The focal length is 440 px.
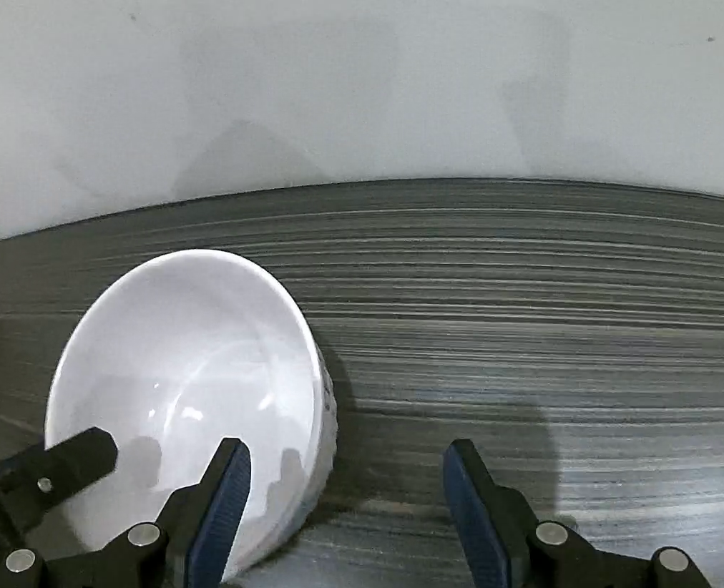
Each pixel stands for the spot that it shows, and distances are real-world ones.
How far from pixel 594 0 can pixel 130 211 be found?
282 mm

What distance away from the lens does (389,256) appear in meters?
0.198

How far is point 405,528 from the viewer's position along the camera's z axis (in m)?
0.147

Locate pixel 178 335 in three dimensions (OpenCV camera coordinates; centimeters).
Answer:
(-7.8, 1.7, 17.6)

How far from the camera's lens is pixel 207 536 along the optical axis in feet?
0.242

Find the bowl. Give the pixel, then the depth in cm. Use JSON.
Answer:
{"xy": [189, 379], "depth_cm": 18.4}

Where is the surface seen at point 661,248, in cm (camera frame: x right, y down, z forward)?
(13.7, -2.4, 16.8)

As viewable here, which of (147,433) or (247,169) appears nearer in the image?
(147,433)

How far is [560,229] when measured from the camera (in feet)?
0.604

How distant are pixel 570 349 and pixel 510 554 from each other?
112 mm

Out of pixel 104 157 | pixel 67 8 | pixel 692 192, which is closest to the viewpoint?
pixel 67 8

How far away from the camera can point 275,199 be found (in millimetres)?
232

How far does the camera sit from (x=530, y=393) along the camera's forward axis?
15.8 centimetres

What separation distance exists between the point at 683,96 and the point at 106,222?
338mm

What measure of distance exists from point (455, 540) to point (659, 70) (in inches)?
7.82

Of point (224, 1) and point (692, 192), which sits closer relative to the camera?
point (224, 1)

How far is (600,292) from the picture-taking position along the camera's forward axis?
0.167 meters

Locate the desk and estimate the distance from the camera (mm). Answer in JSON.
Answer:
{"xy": [597, 365], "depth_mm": 155}

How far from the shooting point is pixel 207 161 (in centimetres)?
22.1
